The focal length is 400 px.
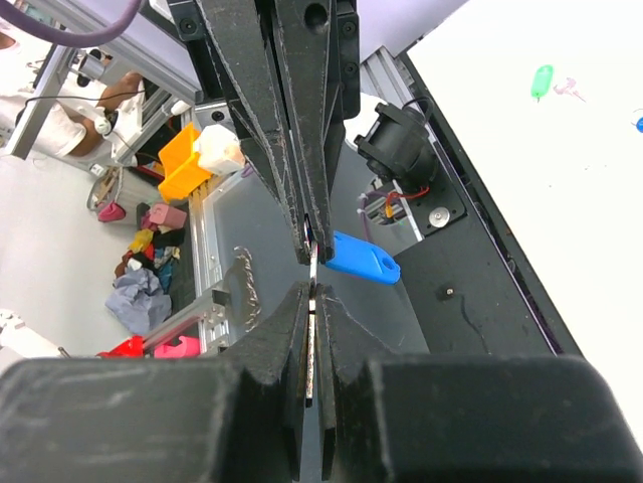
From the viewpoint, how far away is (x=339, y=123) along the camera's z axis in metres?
0.184

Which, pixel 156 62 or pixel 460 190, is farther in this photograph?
pixel 156 62

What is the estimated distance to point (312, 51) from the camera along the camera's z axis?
131 millimetres

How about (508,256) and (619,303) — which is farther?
(508,256)

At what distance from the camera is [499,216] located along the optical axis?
20.30 inches

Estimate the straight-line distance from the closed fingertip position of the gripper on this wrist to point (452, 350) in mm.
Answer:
401

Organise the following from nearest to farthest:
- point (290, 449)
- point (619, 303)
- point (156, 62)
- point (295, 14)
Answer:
1. point (290, 449)
2. point (295, 14)
3. point (619, 303)
4. point (156, 62)

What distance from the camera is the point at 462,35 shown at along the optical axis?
24.97 inches

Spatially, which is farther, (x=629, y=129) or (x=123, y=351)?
(x=123, y=351)

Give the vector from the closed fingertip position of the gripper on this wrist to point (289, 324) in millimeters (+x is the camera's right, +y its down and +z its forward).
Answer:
(-4, 2, -50)

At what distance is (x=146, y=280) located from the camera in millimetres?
2316

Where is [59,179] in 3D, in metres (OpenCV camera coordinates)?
(-1.666, -0.388, 2.512)

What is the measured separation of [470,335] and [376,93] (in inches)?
17.72

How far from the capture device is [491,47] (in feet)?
1.944

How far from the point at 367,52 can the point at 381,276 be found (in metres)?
0.683

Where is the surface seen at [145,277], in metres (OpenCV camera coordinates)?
(-1.027, 0.218, 2.322)

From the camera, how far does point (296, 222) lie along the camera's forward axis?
0.138 metres

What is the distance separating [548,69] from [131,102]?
124.6 centimetres

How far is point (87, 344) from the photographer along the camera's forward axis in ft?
6.890

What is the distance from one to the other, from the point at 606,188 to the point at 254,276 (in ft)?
1.862

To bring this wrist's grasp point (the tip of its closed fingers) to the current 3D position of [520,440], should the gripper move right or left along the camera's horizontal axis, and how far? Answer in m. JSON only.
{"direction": "right", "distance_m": 0.018}

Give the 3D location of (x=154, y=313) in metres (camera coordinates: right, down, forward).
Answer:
(-0.954, 0.423, 2.275)

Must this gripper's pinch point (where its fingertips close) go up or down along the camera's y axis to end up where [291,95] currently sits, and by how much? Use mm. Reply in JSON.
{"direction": "up", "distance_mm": 67}

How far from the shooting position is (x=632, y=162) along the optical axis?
1.429ft

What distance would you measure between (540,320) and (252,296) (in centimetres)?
48.1

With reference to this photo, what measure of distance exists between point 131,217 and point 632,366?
2.764 m

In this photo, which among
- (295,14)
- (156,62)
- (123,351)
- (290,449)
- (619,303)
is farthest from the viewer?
(123,351)
